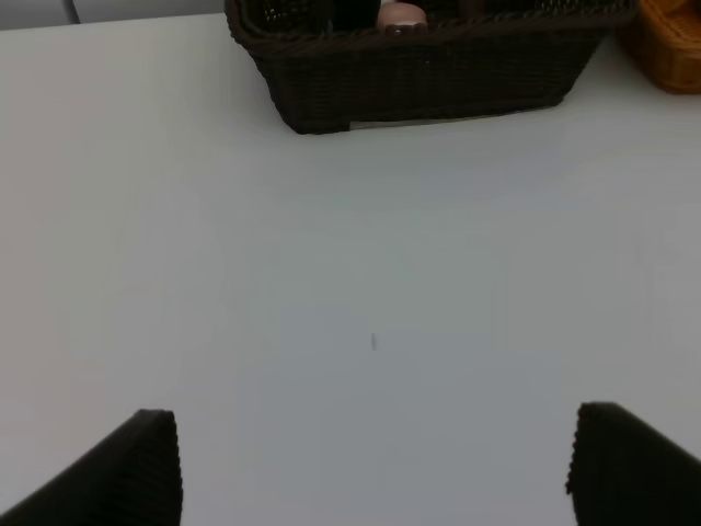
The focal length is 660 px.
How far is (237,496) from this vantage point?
38.1 centimetres

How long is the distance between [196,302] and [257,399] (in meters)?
0.09

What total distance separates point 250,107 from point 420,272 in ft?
0.76

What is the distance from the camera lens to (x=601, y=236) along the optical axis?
1.663ft

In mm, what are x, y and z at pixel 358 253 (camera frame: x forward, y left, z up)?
(494, -7, 3)

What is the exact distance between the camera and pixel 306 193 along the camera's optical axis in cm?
53.2

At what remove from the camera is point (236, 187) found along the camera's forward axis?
1.755 feet

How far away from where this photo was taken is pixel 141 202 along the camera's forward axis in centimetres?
52.4

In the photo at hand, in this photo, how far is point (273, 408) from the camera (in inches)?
16.39

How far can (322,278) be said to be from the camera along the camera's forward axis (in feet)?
1.57

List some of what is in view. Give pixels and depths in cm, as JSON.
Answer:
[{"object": "dark basket", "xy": [427, 83], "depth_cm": 53.0}]

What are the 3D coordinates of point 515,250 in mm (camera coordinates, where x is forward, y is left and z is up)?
(498, -124, 6)

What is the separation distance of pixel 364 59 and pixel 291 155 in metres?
0.10

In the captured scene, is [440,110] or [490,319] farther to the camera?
[440,110]

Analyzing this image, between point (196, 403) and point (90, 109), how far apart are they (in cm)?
31.2

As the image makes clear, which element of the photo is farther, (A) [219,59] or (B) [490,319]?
(A) [219,59]

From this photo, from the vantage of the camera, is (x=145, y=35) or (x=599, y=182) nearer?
(x=599, y=182)

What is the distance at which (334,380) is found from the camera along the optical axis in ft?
1.41
